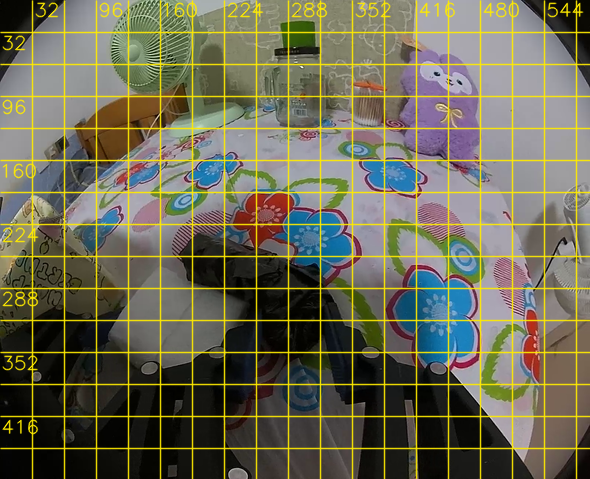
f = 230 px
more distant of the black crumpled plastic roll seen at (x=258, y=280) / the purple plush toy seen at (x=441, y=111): the purple plush toy
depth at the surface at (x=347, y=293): 6 inches
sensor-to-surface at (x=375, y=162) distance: 10 inches
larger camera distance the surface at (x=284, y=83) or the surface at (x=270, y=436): the surface at (x=284, y=83)
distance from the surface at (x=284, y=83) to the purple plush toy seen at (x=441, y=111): 9 inches
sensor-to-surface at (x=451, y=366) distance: 4 inches
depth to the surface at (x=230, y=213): 8 inches
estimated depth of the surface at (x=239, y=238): 7 inches
